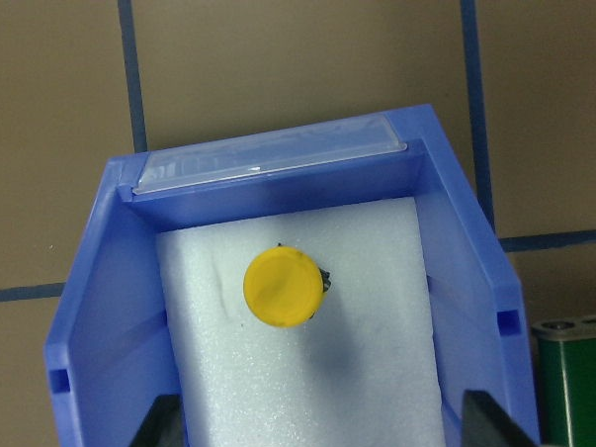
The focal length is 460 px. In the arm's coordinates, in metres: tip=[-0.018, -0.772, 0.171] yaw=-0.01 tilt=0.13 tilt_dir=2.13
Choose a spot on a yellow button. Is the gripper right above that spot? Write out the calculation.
Yellow button: pixel (283, 287)
Spot straight below the gripper: (319, 327)
Gap right in the image ≈ -0.016 m
Gap up in the image ≈ 0.035 m
Image right, in the arm's axes = (cos(yaw), sin(yaw)) = (cos(-0.01), sin(-0.01)) = (1.000, -0.010)
Image up, in the arm's axes = (-sin(yaw), cos(yaw)) = (0.010, 1.000)
Move = gap right · image right + gap up · image up = -0.016 · (1.000, -0.010) + 0.035 · (0.010, 1.000) = (-0.016, 0.035) m
Target = tip + move = (-0.018, -0.772) + (-0.016, 0.035) = (-0.034, -0.737) m
Length of the move = √((-0.016)² + 0.035²) = 0.038 m
Lined up (within 0.02 m)? 0.038 ≥ 0.02, so no
